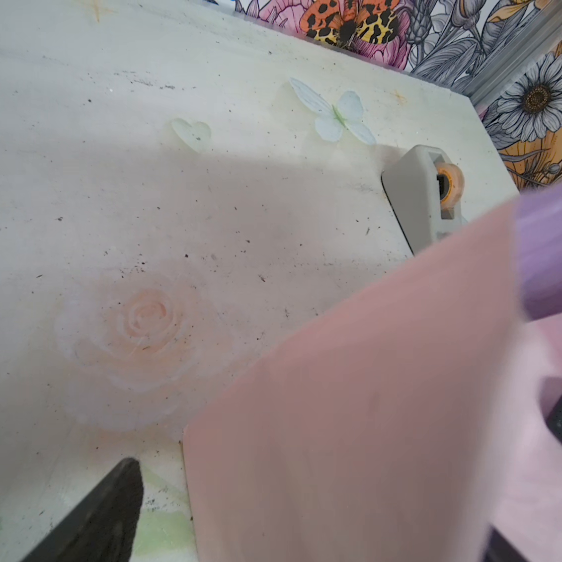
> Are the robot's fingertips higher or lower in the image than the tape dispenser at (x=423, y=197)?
lower
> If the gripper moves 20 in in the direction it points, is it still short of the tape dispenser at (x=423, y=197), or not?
no
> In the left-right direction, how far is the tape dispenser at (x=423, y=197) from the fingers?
15.3 cm right
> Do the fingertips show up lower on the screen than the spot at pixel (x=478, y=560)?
no
